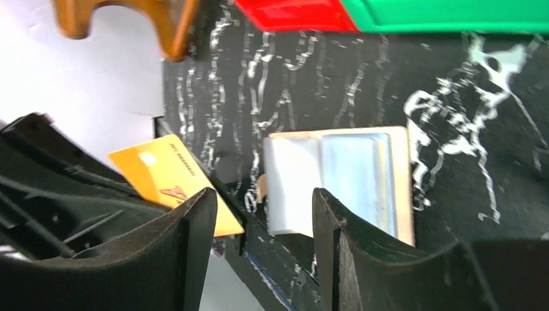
What's the camera depth reading for the spot at pixel [178, 44] in inches?
19.8

Is it the case that the spot at pixel [525, 99] lies farther from the camera than the spot at pixel [381, 192]? (Y/N)
N

Calculate the distance from the spot at pixel [525, 99] to the spot at pixel [229, 89]. [inches]
13.3

hey which is further back, the spot at pixel [309, 10] or the spot at pixel [229, 89]
spot at pixel [229, 89]

Need depth of the spot at pixel [187, 145] from the camera. [inches]
24.1

